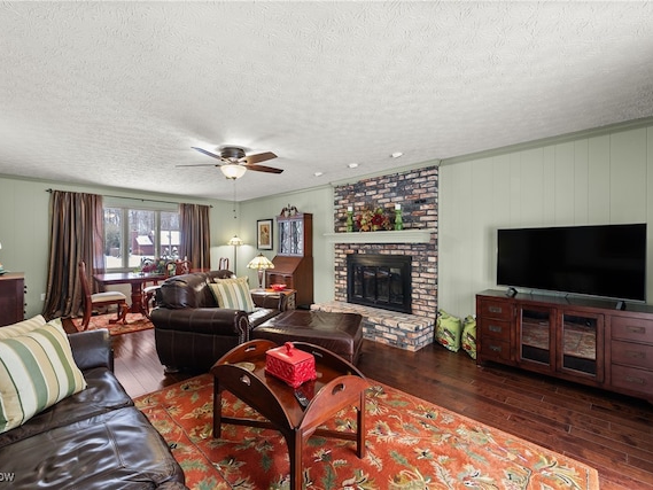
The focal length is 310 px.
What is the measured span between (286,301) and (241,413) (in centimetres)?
183

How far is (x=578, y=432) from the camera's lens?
2.12 meters

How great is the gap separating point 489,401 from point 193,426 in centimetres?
226

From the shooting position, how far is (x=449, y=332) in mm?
3638

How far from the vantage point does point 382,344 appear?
384 cm

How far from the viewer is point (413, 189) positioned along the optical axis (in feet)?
13.8

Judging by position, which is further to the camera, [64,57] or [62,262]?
[62,262]

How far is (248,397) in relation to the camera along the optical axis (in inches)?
66.0

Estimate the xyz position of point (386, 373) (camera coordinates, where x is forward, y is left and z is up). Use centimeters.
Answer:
(300, -58, -125)

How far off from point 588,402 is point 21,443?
3591 mm

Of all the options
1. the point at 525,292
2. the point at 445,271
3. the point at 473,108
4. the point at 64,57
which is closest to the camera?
the point at 64,57

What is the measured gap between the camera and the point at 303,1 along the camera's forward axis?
4.46 feet

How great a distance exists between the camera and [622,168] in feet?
9.18

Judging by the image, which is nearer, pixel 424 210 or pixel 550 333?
pixel 550 333

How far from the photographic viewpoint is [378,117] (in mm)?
2608

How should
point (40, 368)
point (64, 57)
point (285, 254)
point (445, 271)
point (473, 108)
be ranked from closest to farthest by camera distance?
point (40, 368) → point (64, 57) → point (473, 108) → point (445, 271) → point (285, 254)

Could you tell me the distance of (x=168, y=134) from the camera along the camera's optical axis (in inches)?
114

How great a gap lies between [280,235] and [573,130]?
4.67m

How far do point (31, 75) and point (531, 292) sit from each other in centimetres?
449

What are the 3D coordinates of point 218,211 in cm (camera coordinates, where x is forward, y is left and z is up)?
(706, 252, 78)

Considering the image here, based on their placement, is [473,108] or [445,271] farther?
[445,271]

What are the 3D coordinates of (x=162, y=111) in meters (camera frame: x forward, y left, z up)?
(2.41, 1.32, 1.06)

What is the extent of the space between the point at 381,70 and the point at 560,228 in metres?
2.29
